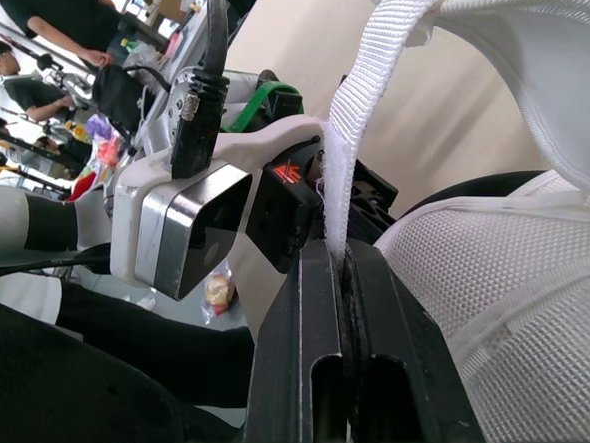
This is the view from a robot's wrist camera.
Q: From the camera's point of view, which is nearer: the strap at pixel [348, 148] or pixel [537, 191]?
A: the strap at pixel [348, 148]
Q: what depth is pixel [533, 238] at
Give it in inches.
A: approximately 3.8 inches
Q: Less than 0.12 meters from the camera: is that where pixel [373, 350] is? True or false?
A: true
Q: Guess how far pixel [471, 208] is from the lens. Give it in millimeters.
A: approximately 112 millimeters
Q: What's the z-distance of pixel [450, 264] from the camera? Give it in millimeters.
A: approximately 105 millimeters
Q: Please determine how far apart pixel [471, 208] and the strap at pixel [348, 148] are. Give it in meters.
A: approximately 0.053 meters
